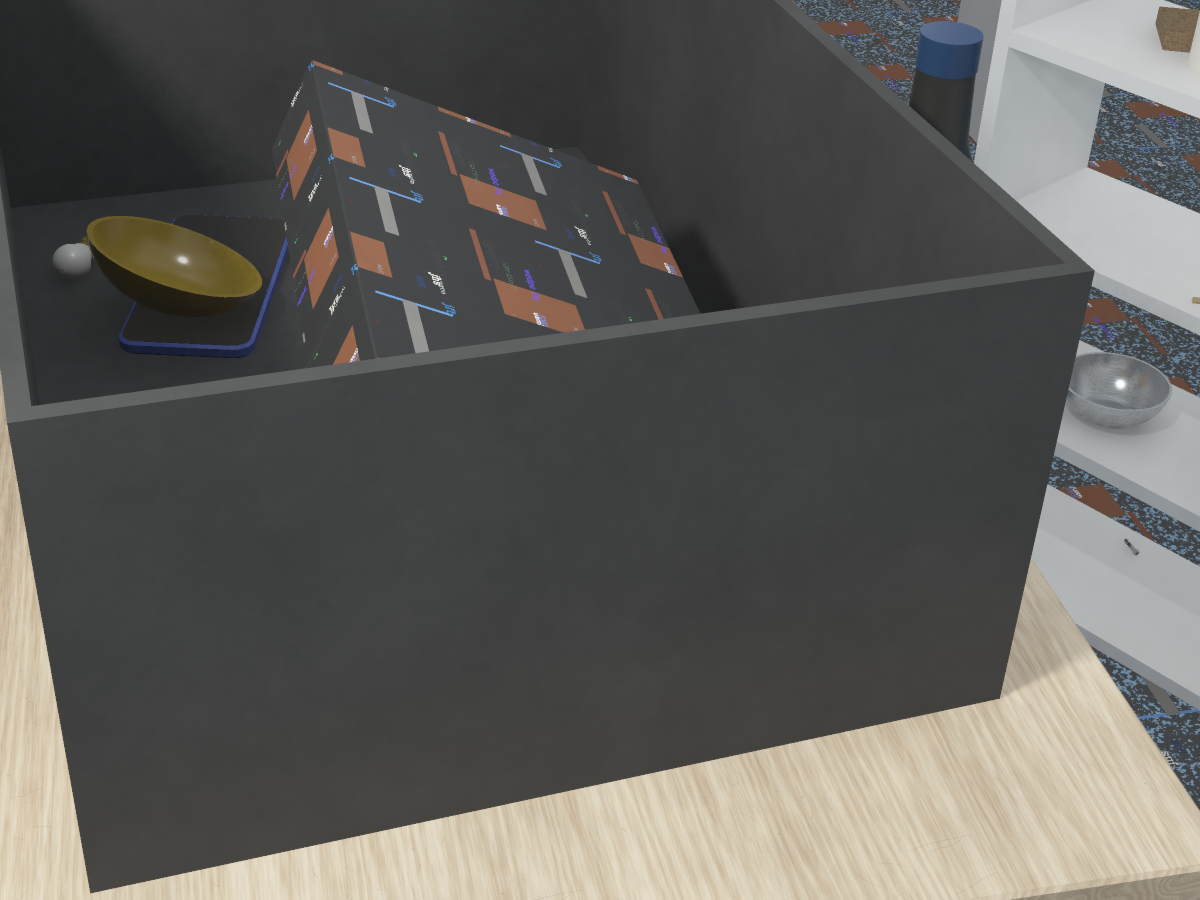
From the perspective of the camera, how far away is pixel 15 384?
59.4 centimetres

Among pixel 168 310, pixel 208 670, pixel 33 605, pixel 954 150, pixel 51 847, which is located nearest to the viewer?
pixel 208 670

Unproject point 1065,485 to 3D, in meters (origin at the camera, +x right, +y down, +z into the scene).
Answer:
(0.617, 0.047, 2.386)

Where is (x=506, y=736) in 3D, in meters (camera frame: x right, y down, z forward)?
(-0.038, 0.115, 0.726)

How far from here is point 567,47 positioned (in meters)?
1.22

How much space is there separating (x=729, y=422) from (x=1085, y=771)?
24.3 cm

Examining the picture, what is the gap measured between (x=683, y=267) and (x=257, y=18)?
31.6 centimetres

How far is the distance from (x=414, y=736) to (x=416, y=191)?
0.27 m

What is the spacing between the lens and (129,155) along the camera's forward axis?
1.17 metres

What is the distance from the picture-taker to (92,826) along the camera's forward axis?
68.2 cm

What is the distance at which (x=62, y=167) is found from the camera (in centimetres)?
115.5

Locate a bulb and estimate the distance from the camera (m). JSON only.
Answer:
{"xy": [72, 260], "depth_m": 1.069}

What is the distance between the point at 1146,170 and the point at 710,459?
273.2 cm

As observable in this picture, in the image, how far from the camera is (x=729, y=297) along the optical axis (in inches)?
40.72

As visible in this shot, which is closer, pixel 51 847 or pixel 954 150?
pixel 51 847

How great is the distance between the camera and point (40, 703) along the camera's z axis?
2.581ft

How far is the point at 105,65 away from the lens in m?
1.13

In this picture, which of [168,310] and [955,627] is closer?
[955,627]
